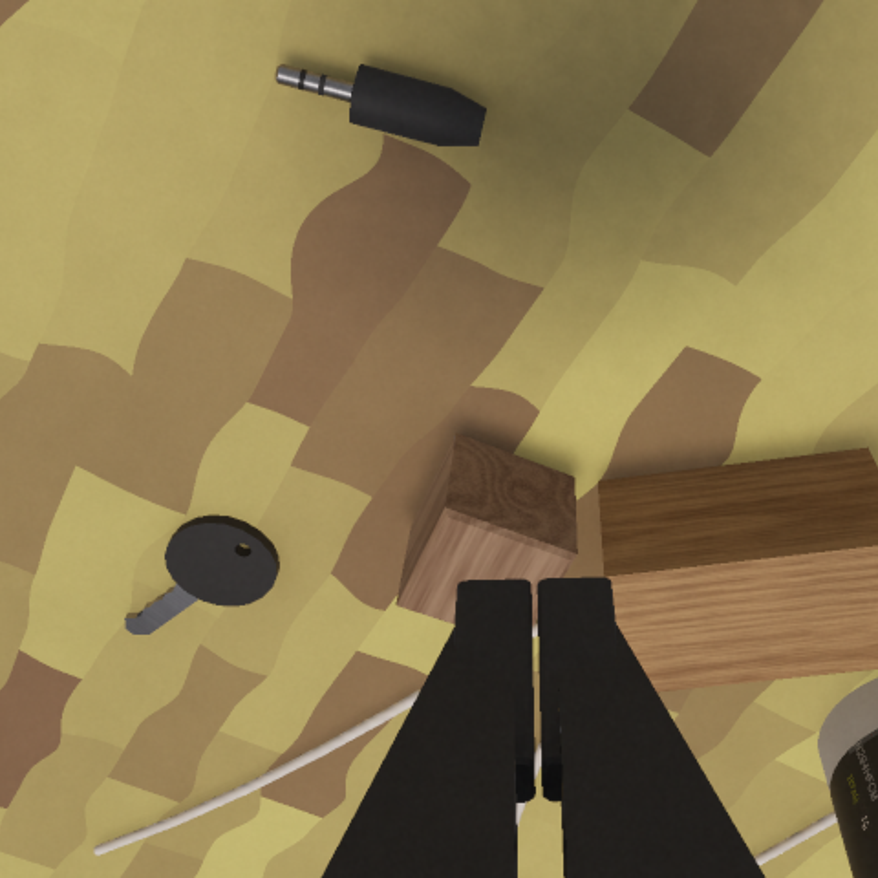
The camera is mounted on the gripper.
- L/R offset from the gripper to the key: Left by 3 inches
- the block seen at (758,569) offset from gripper (L/R): Right by 2 inches
- point (141,209) left-right relation to gripper: Left
- left or right from the gripper to the plug: Left
- fingertip approach distance the key: 4 inches
- nearer to end effector point (774,288) vs the block seen at (487,527): The block seen at (487,527)
